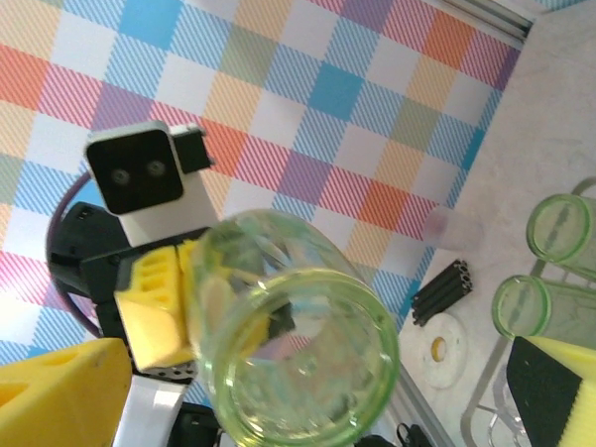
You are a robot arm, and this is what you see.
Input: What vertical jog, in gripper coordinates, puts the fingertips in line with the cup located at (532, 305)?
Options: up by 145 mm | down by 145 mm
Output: down by 145 mm
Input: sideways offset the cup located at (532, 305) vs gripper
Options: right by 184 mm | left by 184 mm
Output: right by 184 mm
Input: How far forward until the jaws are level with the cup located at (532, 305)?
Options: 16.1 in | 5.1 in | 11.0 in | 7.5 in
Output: 7.5 in
